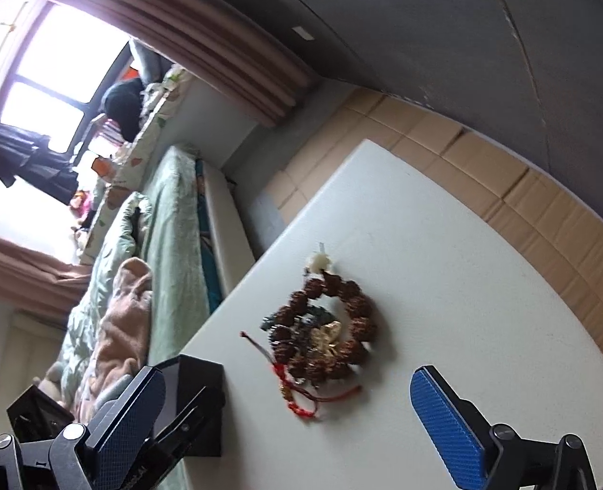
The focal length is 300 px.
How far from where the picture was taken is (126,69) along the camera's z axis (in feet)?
5.984

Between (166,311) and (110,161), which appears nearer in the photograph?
(166,311)

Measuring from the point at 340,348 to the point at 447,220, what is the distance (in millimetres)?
129

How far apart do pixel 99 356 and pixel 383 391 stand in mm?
627

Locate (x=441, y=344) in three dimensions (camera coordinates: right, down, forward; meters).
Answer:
(0.091, 0.061, 0.167)

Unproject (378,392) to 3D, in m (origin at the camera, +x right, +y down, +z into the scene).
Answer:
(0.056, 0.101, 0.183)

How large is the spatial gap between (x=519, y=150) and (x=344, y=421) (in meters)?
0.749

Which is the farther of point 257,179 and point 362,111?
point 257,179

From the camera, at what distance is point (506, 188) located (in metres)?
0.583

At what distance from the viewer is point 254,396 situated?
0.265 metres

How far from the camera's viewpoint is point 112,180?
4.991ft

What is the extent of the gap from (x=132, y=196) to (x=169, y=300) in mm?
761

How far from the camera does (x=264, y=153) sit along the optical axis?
1603 millimetres

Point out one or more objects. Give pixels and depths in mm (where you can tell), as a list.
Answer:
- jewelry (320, 333): 234 mm
- black box (200, 386)

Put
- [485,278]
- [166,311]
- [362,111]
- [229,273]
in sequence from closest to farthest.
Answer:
[485,278], [166,311], [229,273], [362,111]

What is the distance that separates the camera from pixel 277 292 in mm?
308

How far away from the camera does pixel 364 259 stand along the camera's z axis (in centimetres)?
24.5

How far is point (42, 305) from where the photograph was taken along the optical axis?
160.0cm
